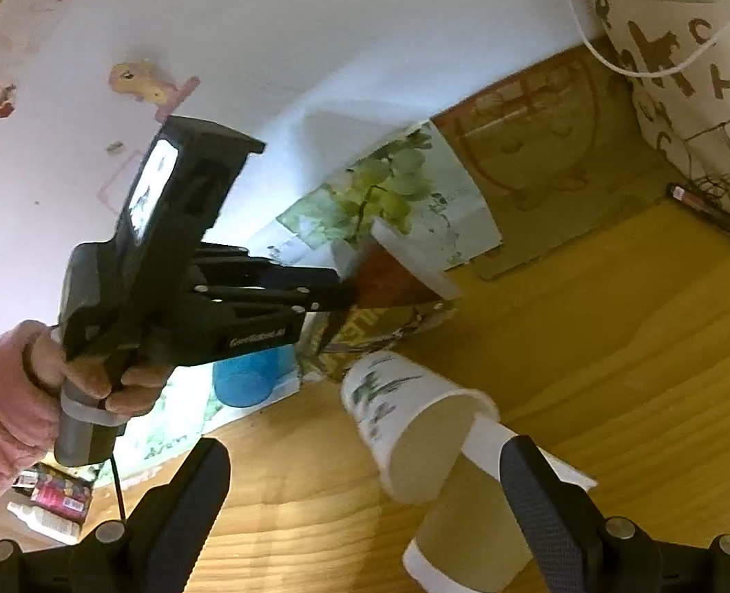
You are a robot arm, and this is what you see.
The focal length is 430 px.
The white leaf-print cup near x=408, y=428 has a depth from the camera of 19.3 cm.
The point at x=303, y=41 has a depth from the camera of 26.6 cm.
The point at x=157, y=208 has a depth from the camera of 16.4 cm.
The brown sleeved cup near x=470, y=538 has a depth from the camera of 16.0 cm.
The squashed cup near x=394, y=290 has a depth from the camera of 28.5 cm.
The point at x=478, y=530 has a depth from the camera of 15.9 cm.
